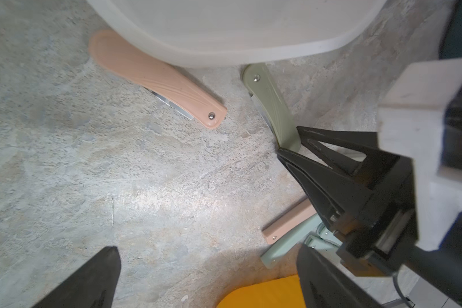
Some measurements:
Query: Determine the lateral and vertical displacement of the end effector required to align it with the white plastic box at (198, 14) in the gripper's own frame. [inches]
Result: 0.3 inches to the left, then 4.0 inches up.
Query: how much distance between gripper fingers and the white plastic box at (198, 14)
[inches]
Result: 5.4 inches.
